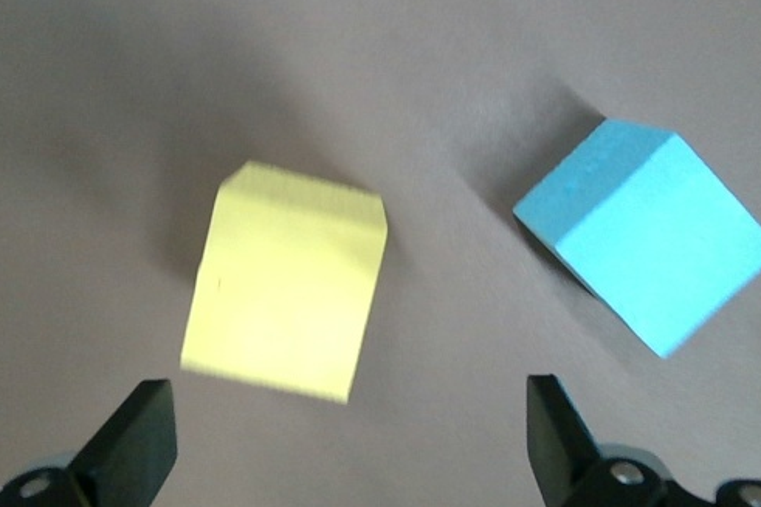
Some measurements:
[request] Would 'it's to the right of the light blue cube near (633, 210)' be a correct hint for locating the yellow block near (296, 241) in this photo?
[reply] No
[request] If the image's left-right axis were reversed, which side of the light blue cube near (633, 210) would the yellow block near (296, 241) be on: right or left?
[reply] Right
